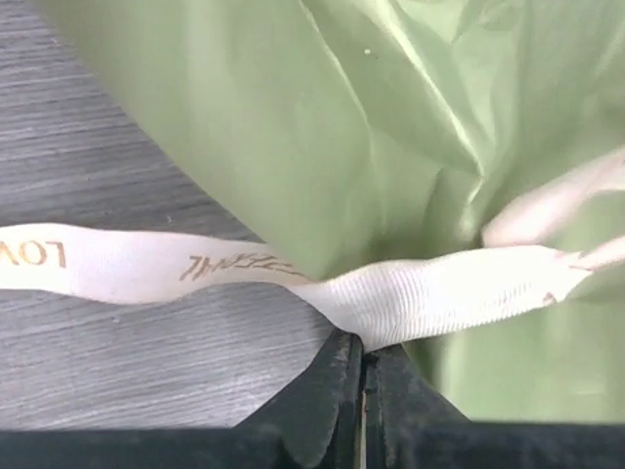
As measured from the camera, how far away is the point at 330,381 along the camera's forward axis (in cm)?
10.1

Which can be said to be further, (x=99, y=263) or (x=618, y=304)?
(x=618, y=304)

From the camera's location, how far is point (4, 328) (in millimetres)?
219

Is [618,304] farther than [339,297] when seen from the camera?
Yes

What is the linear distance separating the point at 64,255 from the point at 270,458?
7.86 inches

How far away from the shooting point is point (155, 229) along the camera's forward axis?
0.736 ft

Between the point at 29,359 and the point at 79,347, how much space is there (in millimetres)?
18

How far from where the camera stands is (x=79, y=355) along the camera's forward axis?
0.224 metres

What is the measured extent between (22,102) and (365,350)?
159 mm

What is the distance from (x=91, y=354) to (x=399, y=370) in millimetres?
154

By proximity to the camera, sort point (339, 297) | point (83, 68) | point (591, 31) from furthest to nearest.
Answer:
point (591, 31)
point (83, 68)
point (339, 297)

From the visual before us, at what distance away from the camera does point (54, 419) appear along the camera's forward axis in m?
0.225

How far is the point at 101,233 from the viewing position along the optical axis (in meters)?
0.218

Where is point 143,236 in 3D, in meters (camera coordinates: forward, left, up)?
(0.221, 0.061, -0.001)

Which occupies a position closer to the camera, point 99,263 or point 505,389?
point 99,263

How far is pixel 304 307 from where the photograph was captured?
23.6 cm

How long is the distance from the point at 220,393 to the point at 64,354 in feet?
0.193

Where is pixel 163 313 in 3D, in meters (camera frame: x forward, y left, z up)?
(0.227, 0.056, -0.030)

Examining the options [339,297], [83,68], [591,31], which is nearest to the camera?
[339,297]

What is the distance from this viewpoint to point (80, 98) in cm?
21.7

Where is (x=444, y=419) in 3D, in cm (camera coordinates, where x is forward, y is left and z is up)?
(8.1, -1.9, -2.6)

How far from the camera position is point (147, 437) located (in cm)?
3.5

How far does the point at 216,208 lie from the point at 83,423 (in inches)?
3.78
